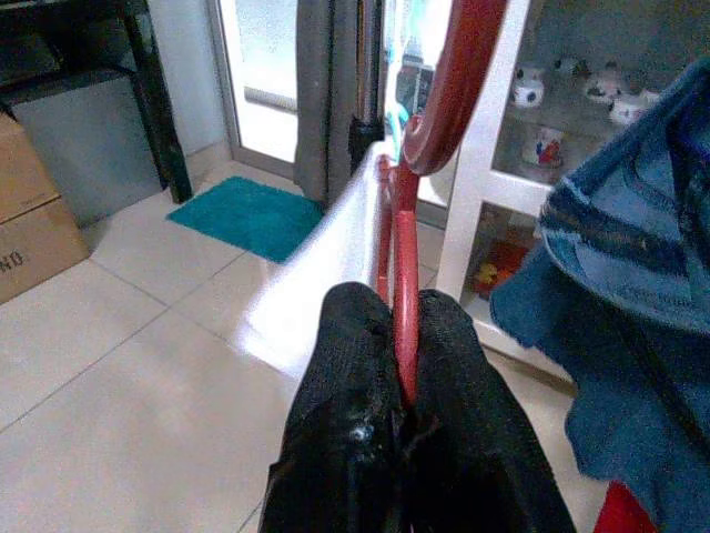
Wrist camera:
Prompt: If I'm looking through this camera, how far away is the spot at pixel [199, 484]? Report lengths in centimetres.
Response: 85.7 cm

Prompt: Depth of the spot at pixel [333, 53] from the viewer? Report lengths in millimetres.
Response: 1151 mm

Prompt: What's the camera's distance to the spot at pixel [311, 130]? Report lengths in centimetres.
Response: 131.0 cm

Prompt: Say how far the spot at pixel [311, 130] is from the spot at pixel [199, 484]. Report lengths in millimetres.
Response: 944 mm

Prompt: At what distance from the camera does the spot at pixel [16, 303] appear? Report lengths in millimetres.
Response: 1221 mm

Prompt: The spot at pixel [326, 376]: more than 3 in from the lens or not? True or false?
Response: False

